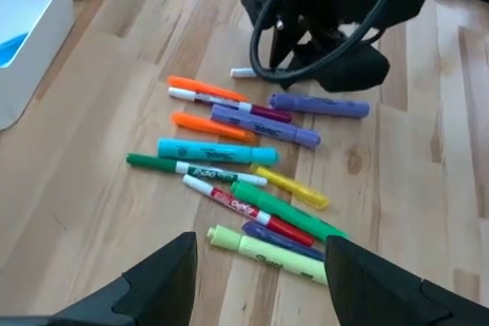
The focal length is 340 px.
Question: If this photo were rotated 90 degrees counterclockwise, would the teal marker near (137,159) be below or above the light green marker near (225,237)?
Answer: below

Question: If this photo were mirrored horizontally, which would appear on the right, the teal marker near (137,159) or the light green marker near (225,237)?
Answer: the teal marker

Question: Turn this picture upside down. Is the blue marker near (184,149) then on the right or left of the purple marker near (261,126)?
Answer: right

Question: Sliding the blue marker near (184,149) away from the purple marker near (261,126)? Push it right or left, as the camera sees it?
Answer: left

